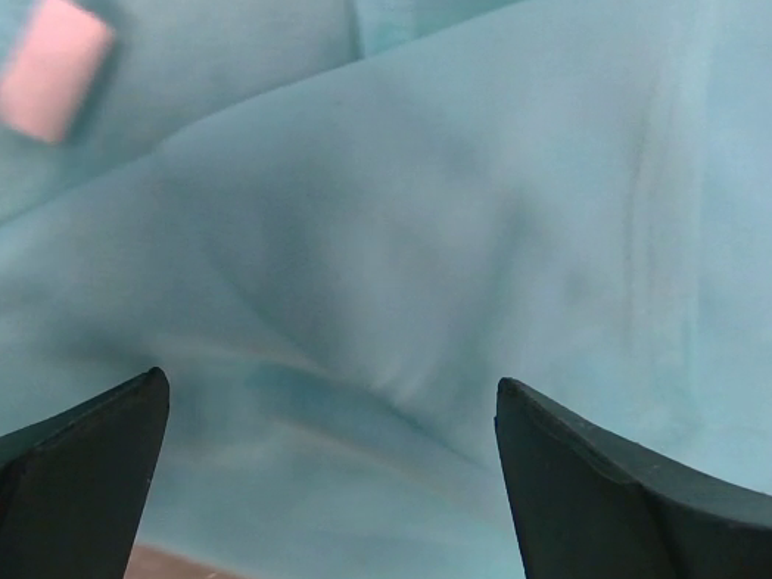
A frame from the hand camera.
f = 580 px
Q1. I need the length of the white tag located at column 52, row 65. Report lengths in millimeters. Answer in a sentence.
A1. In real life, the white tag located at column 52, row 65 is about 29 mm long.

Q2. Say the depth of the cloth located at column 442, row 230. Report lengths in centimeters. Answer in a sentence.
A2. Measured from the camera, the cloth located at column 442, row 230 is 16 cm away.

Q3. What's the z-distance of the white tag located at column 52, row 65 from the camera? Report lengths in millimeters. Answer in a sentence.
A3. Seen from the camera, the white tag located at column 52, row 65 lies at a depth of 120 mm.

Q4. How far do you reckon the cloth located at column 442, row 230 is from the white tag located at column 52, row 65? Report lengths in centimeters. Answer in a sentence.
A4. The real-world distance between the cloth located at column 442, row 230 and the white tag located at column 52, row 65 is approximately 10 cm.

